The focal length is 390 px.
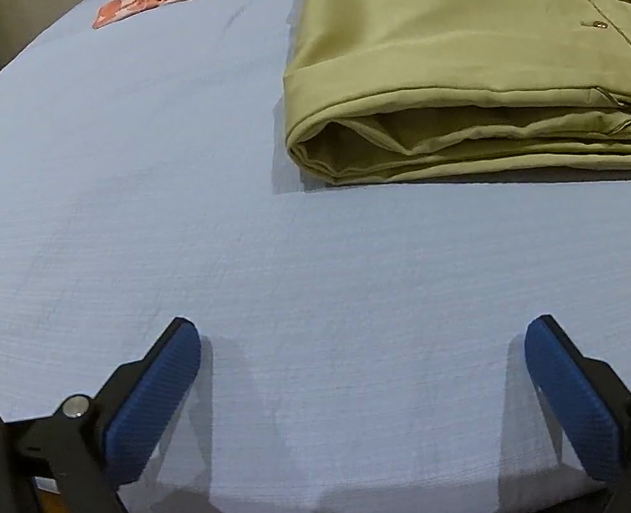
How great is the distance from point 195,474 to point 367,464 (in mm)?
49

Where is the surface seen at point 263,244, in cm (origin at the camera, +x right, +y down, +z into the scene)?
(-1.9, -0.4, 14.1)

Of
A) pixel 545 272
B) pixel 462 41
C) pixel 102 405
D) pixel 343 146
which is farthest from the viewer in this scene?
pixel 462 41

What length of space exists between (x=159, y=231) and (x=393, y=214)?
0.092m

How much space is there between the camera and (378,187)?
0.151m

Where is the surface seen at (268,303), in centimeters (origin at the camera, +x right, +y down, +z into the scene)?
(-1.6, 1.5, 12.7)

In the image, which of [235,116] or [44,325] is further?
[235,116]

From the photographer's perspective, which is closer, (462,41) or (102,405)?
(102,405)

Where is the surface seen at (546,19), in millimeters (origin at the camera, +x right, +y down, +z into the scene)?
(158, -164, 200)

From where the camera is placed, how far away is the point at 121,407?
0.074 metres

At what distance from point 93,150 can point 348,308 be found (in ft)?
0.520

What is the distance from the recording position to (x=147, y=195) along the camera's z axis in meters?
0.159

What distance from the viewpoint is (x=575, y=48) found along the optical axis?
17.7 cm

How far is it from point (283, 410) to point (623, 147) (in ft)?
0.599

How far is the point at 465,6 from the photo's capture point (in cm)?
20.4

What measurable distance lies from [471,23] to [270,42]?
13.2 cm

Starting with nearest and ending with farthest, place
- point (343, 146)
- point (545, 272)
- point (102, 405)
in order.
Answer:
point (102, 405) < point (545, 272) < point (343, 146)

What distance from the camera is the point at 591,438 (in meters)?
0.062

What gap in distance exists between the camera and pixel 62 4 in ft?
1.587

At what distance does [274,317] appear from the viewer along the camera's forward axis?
124mm

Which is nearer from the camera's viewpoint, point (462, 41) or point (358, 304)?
point (358, 304)

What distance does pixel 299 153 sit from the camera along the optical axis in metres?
0.144

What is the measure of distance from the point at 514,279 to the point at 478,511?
78 millimetres
